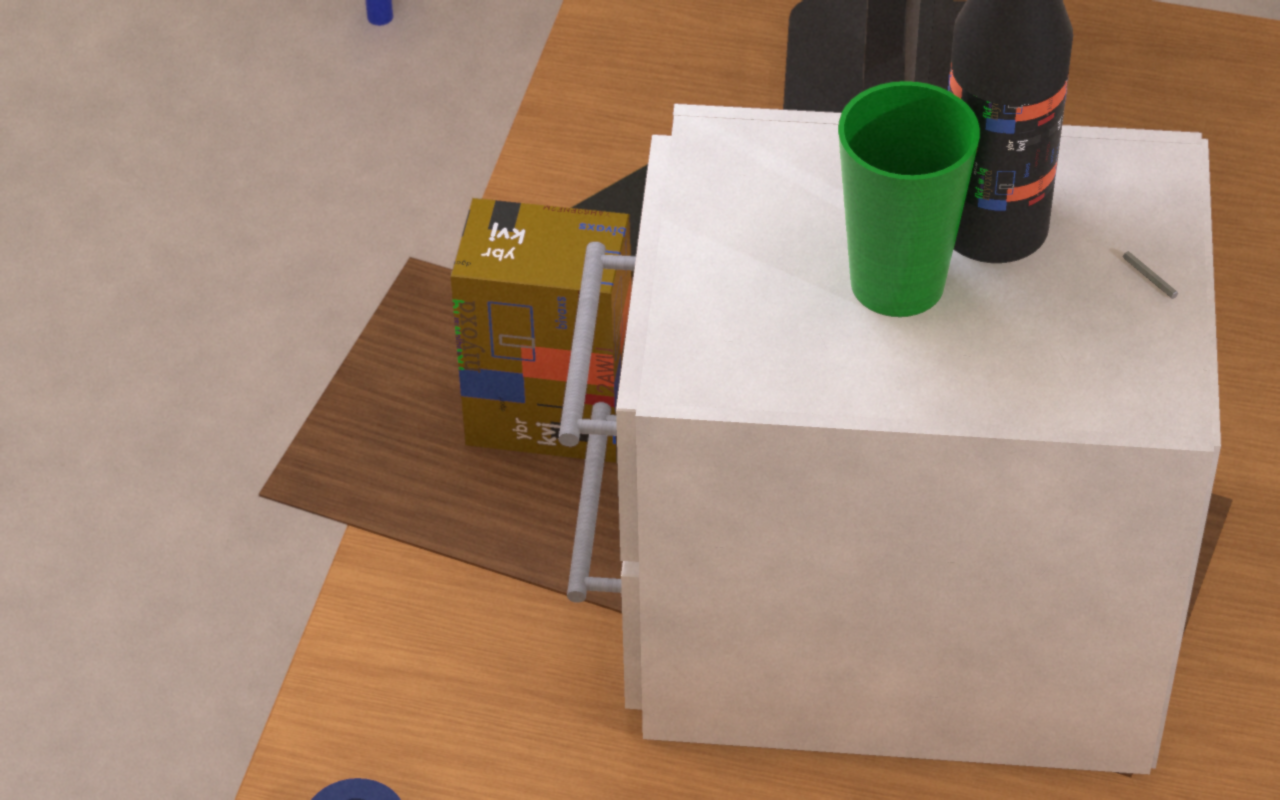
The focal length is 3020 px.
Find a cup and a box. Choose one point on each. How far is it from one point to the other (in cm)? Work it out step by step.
Cup: pixel (904, 209), depth ≈ 151.3 cm
Box: pixel (534, 322), depth ≈ 180.8 cm
Gap in the image plane ≈ 20.2 cm
Depth gap = 180.8 - 151.3 = 29.5 cm
Distance = sqrt(gap in the image plane^2 + depth gap^2) = sqrt(20.2^2 + 29.5^2) = 35.8 cm
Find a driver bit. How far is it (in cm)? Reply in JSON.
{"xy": [1150, 275], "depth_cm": 159.6}
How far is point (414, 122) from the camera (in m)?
3.109
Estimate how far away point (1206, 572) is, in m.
1.836
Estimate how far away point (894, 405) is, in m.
1.544
